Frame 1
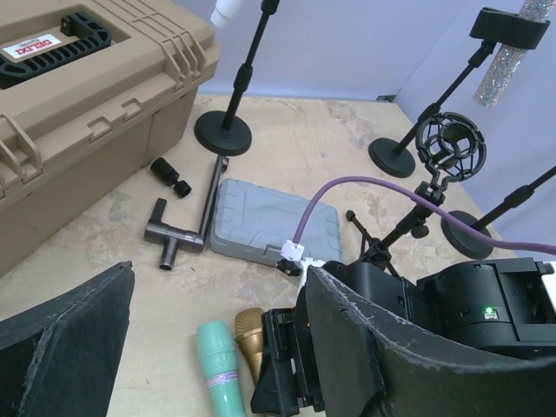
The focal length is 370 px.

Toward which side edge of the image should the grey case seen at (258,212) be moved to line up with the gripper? left
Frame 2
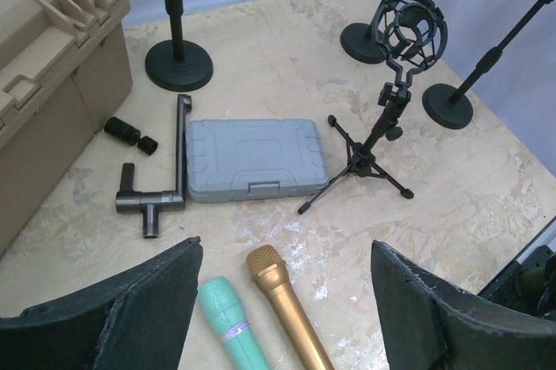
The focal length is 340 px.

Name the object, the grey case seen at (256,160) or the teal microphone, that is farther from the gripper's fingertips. grey case
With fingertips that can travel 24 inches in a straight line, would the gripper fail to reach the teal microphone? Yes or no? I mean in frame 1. No.
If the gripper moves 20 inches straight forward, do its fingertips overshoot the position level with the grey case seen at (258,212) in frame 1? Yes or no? Yes.
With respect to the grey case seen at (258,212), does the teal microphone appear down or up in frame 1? down
